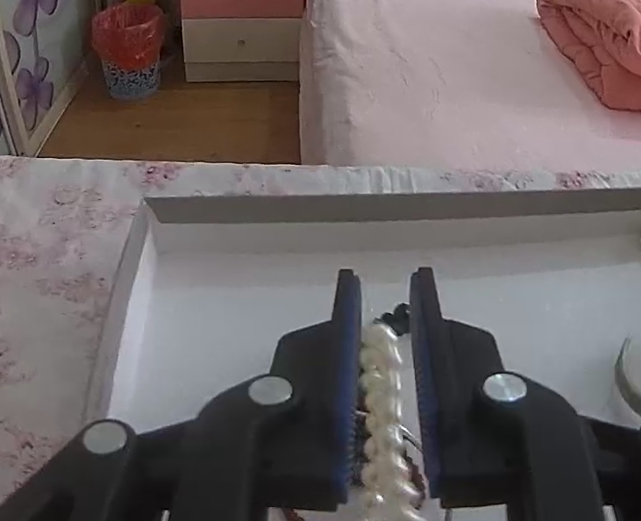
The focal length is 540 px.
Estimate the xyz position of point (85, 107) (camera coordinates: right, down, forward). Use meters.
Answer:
(-0.840, -0.497, 1.715)

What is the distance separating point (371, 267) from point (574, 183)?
0.156 metres

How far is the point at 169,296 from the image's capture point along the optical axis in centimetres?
23.8

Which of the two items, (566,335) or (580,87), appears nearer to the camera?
(566,335)

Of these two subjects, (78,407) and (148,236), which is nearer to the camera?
(78,407)

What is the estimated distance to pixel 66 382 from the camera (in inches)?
8.10

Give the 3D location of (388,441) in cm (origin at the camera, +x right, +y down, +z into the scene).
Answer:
(1.3, 3.9, 11.1)

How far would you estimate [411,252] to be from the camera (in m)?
0.257

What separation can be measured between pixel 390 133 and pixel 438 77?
0.240m

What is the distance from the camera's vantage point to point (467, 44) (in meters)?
1.162

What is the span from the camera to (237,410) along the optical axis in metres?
0.078

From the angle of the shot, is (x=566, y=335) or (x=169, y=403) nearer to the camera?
(x=169, y=403)

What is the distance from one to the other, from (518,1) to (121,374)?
160.0 centimetres

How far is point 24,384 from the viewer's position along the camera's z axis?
20.2 cm

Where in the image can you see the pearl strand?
[383,447]

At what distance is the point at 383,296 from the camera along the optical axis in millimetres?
243

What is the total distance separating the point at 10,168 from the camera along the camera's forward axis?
0.302 m
